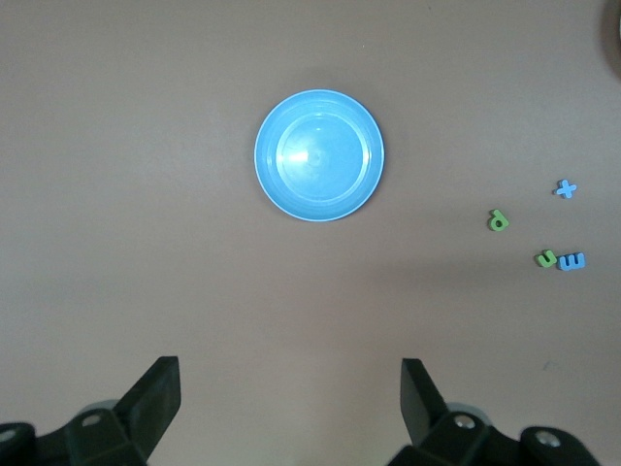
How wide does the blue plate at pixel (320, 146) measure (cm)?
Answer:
20 cm
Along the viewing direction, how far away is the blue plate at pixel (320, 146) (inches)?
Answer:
23 in
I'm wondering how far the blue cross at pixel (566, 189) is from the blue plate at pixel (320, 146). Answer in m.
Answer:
0.39 m
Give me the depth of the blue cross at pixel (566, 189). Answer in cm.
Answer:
58 cm
